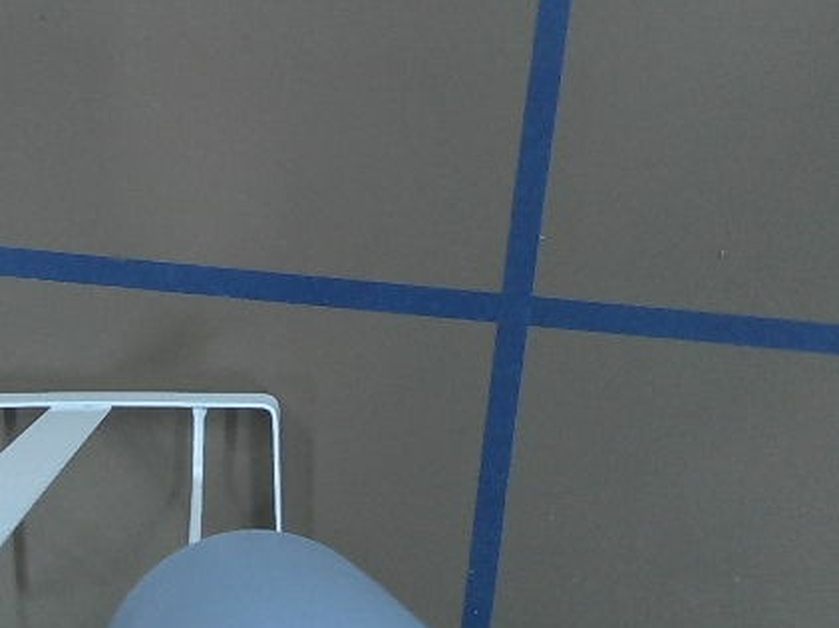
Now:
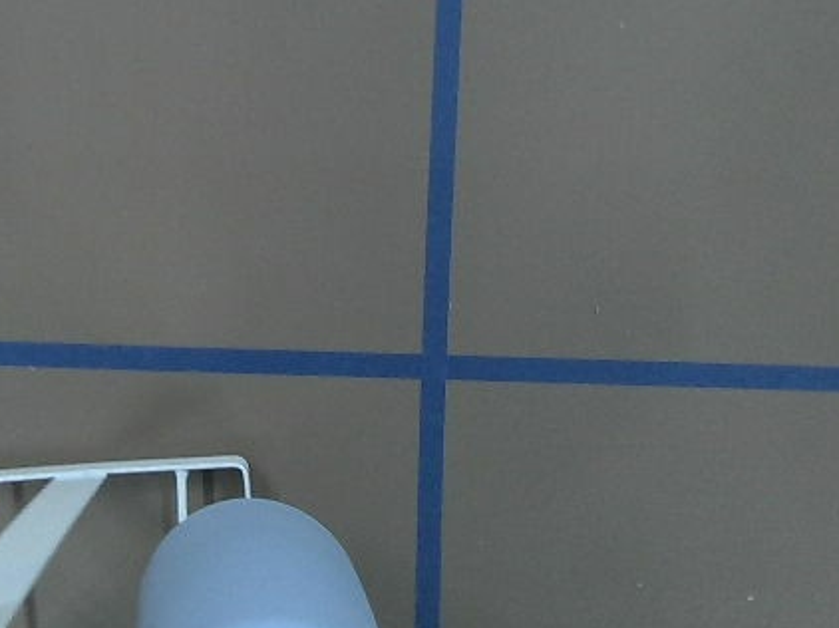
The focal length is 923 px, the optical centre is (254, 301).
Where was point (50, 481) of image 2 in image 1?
[46, 411]
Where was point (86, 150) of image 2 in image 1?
[107, 15]
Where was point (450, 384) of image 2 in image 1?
[532, 331]
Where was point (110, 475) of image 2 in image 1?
[116, 408]
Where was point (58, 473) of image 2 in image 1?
[57, 402]
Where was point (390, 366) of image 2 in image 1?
[460, 304]
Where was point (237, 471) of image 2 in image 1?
[266, 413]
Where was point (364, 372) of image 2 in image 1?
[428, 309]
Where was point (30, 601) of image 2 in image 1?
[19, 538]
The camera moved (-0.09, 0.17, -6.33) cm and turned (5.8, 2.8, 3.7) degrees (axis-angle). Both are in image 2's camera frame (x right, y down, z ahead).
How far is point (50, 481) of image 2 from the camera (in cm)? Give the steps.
Match in image 1: (46, 411)
Lens distortion: small
Without the rotation = (46, 411) rotated by (-5.8, -2.8, -3.7) degrees = (5, 524)
Parallax in x = 5 - 50 = -45 px
Pixels from centre = 5 - 254 = -249 px
Depth = (focal length · move right - pixels from centre · move ahead) / parallax = (923 · (-0.09) - (-249) · (-6.33)) / (-45) = (-83.07 - 1576.17) / (-45) = -1659.24 / (-45) = 36.9 cm
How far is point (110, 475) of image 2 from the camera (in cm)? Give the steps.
Match in image 1: (116, 408)
Lens distortion: small
Without the rotation = (116, 408) rotated by (-5.8, -2.8, -3.7) degrees = (77, 516)
Parallax in y = 516 - 475 = 41 px
Pixels from centre = 516 - 301 = 215 px
Depth = (focal length · move down - pixels from centre · move ahead) / parallax = (923 · 0.17 - 215 · (-6.33)) / 41 = (156.91 - (-1360.95)) / 41 = 1517.86 / 41 = 37.0 cm
